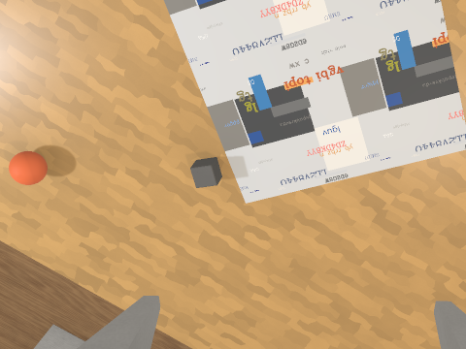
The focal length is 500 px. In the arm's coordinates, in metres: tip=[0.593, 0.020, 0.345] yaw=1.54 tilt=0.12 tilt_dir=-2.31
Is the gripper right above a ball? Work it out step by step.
Ball: pixel (28, 168)
Where the gripper would land: (335, 76)
Offset right in the image ≈ -0.272 m
Offset up in the image ≈ -0.088 m
Image right, in the arm's axes = (cos(yaw), sin(yaw)) = (cos(1.54), sin(1.54)) = (0.031, 1.000)
Image up, in the arm's axes = (-sin(yaw), cos(yaw)) = (-1.000, 0.031)
Move = offset right × image right + offset up × image up = -0.272 × (0.031, 1.000) + (-0.088) × (-1.000, 0.031) = (0.080, -0.275) m
Target = tip + move = (0.593, 0.020) + (0.080, -0.275) = (0.673, -0.255) m
Distance to move = √(0.080² + (-0.275)²) = 0.286 m
Lined up (within 0.02 m)? 0.286 ≥ 0.02, so no
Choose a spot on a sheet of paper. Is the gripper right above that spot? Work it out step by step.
Sheet of paper: pixel (322, 86)
Where the gripper would land: (335, 76)
Offset right in the image ≈ -0.010 m
Offset up in the image ≈ -0.009 m
Image right, in the arm's axes = (cos(yaw), sin(yaw)) = (cos(1.54), sin(1.54)) = (0.031, 1.000)
Image up, in the arm's axes = (-sin(yaw), cos(yaw)) = (-1.000, 0.031)
Move = offset right × image right + offset up × image up = -0.010 × (0.031, 1.000) + (-0.009) × (-1.000, 0.031) = (0.009, -0.010) m
Target = tip + move = (0.593, 0.020) + (0.009, -0.010) = (0.602, 0.010) m
Distance to move = √(0.009² + (-0.010)²) = 0.013 m
Lined up (within 0.02 m)? 0.013 < 0.02, so yes
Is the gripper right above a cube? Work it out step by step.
Cube: pixel (206, 173)
Where the gripper would land: (335, 76)
Offset right in the image ≈ -0.110 m
Offset up in the image ≈ -0.086 m
Image right, in the arm's axes = (cos(yaw), sin(yaw)) = (cos(1.54), sin(1.54)) = (0.031, 1.000)
Image up, in the arm's axes = (-sin(yaw), cos(yaw)) = (-1.000, 0.031)
Move = offset right × image right + offset up × image up = -0.110 × (0.031, 1.000) + (-0.086) × (-1.000, 0.031) = (0.083, -0.113) m
Target = tip + move = (0.593, 0.020) + (0.083, -0.113) = (0.676, -0.093) m
Distance to move = √(0.083² + (-0.113)²) = 0.140 m
Lined up (within 0.02 m)? 0.140 ≥ 0.02, so no
